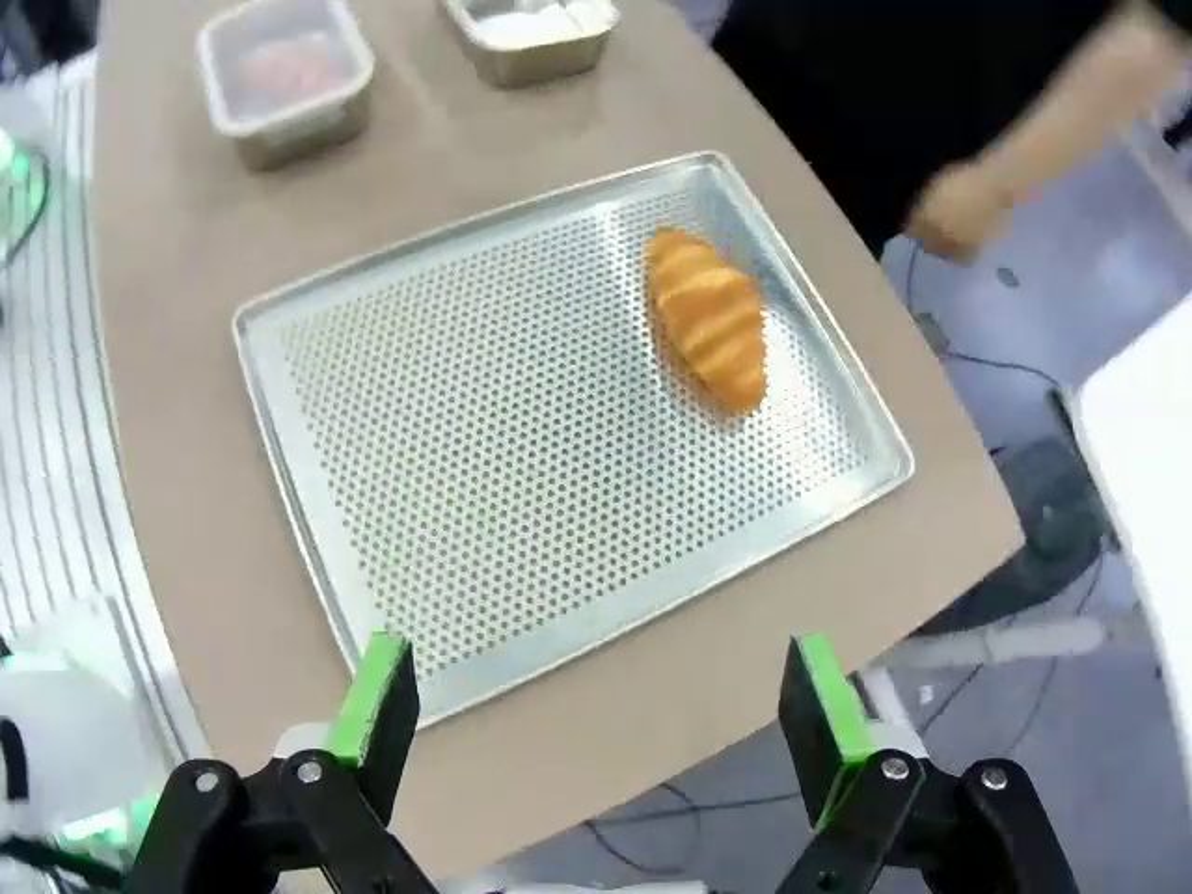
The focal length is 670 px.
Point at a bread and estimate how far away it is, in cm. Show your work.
Position in the image: (708, 317)
Endpoints: (672, 347), (753, 280)
Span in the image = √((753 − 672)² + (347 − 280)²) = 105 px
Physical span ≈ 7.1 cm
Depth = focal length × physical span ÷ span in the image = 670 × 7.1 ÷ 105 = 45.3 cm
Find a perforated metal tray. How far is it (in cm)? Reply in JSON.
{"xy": [487, 429], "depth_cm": 42.9}
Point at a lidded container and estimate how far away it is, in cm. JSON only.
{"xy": [285, 71], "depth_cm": 46.3}
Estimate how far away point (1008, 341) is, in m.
1.640
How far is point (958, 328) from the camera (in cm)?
162.4
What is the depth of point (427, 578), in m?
0.396
